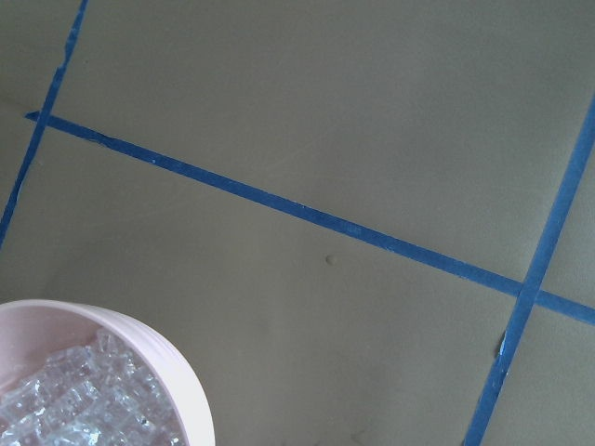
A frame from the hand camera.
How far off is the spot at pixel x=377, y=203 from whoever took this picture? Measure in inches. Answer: about 12.0 inches
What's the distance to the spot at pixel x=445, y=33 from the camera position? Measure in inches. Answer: about 11.9 inches
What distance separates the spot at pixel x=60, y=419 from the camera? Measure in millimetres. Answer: about 279 millimetres
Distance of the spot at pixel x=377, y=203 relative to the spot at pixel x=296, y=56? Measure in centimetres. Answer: about 12.8 centimetres
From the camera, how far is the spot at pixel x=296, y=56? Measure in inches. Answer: about 12.8 inches
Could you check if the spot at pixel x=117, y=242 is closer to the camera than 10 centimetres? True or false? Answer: false
